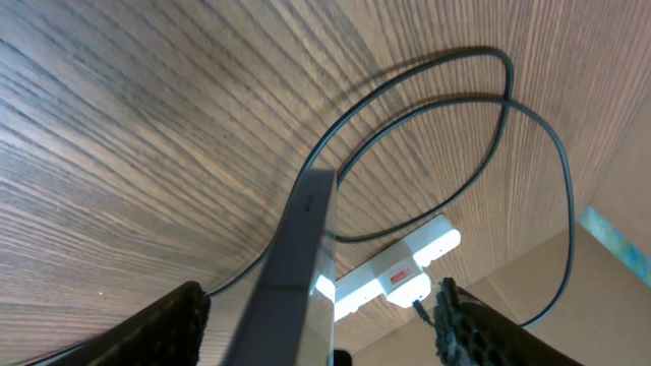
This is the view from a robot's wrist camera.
Is the white adapter positioned less than 10 cm from the arm's fingertips? (Y/N) -> N
